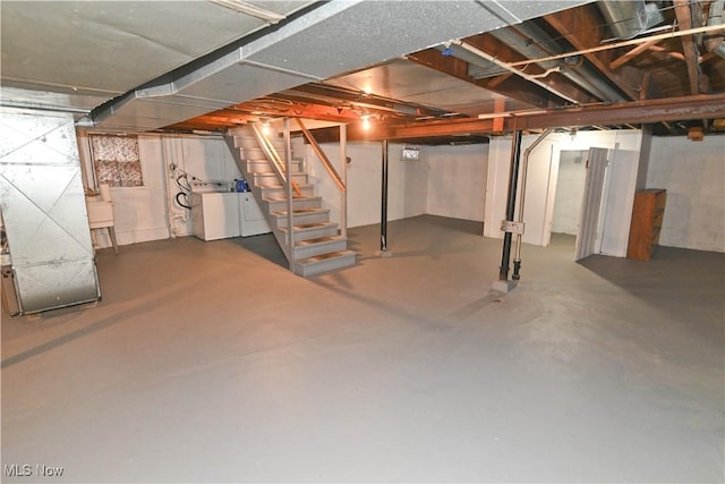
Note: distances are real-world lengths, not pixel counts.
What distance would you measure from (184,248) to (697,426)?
237 inches

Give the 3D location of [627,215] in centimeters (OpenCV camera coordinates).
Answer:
(396, -39, 531)

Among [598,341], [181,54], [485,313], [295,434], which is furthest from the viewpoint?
[485,313]

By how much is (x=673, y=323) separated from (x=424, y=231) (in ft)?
14.3

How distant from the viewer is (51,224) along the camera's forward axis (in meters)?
3.11

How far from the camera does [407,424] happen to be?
6.33 feet

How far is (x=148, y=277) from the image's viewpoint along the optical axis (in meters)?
4.29

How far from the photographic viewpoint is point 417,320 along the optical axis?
10.5ft

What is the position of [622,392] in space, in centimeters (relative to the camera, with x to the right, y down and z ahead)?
(161, 93, 220)

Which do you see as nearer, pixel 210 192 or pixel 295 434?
pixel 295 434

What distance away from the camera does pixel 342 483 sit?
5.21ft

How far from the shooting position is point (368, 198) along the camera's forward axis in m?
7.86

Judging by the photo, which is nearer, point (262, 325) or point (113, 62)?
point (113, 62)

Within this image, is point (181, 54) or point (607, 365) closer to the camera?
point (181, 54)

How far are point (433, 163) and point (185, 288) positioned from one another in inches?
271

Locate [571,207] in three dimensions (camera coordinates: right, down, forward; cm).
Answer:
(407, -66, 692)

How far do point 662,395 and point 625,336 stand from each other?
0.82 m

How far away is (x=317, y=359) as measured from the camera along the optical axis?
8.34 feet

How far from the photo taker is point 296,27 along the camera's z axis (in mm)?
1159

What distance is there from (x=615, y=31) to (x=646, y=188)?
224 inches

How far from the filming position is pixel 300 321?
315cm

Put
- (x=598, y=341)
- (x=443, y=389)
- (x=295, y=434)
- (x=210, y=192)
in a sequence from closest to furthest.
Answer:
(x=295, y=434) < (x=443, y=389) < (x=598, y=341) < (x=210, y=192)

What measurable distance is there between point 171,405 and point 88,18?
1.90 meters
